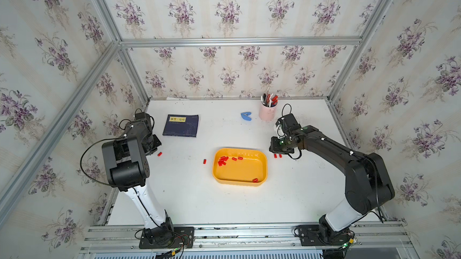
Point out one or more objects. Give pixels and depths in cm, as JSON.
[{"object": "pink pen cup", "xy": [266, 113], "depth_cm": 107.7}, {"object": "blue plastic clip", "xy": [245, 115], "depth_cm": 112.8}, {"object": "aluminium front rail", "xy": [369, 236], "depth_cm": 75.8}, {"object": "dark blue notebook", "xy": [175, 124], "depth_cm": 107.8}]
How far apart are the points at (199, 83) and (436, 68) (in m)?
1.040
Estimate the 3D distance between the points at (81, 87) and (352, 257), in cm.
117.5
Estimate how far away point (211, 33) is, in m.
0.964
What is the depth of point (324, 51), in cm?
104.1
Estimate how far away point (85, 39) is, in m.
0.768
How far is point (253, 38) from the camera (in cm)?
96.7
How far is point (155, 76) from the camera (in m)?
1.143
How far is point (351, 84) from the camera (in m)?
1.114
